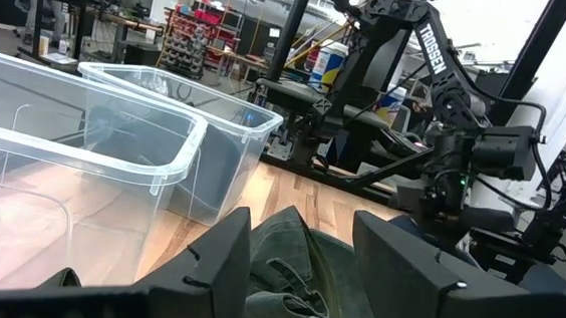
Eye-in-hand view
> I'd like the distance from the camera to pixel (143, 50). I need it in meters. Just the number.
3.460
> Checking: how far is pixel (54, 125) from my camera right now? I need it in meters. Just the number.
0.442
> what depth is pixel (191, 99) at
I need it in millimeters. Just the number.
625
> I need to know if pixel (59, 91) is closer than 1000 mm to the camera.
yep
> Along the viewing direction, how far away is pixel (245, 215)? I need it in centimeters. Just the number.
9.6
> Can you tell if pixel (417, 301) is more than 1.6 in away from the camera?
yep
